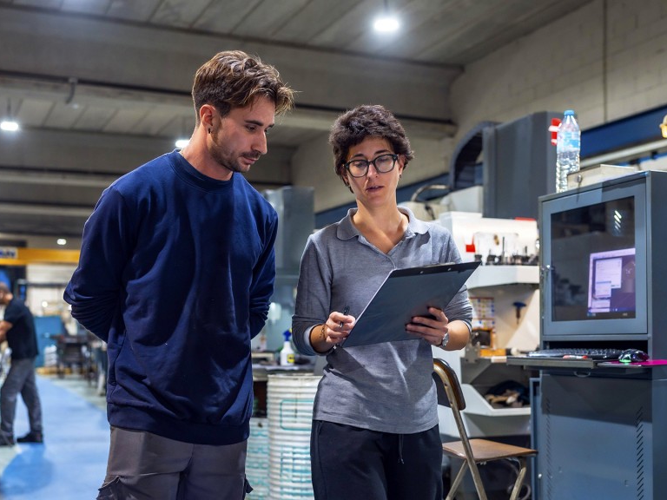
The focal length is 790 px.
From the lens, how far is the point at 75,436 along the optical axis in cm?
820

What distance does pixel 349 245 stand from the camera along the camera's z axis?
72.4 inches

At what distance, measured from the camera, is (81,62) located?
28.1 ft

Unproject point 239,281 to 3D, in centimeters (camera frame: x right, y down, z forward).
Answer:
(-19, 6, 161)

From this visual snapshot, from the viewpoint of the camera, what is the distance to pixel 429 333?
5.61 ft

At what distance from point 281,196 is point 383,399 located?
489cm

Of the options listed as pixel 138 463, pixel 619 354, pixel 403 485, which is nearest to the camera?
pixel 138 463

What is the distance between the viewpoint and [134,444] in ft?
4.77

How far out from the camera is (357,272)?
182cm

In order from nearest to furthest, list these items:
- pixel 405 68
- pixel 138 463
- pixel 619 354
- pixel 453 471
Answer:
pixel 138 463 → pixel 619 354 → pixel 453 471 → pixel 405 68

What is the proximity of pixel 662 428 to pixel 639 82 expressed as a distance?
571 cm

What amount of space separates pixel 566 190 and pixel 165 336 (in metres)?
2.22

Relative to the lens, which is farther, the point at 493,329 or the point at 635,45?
the point at 635,45

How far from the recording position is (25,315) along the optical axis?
7867mm

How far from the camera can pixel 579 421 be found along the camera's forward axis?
3.13 m

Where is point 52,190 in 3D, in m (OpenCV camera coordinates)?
(-5.64, -1.19, 15.89)

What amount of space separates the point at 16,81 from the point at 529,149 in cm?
556

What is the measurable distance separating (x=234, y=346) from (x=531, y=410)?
2453mm

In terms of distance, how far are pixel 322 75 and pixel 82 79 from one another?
2882mm

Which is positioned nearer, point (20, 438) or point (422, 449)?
point (422, 449)

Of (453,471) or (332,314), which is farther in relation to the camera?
(453,471)

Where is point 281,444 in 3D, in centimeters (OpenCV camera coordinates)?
(-25, 93, 381)

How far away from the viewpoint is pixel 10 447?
757 centimetres
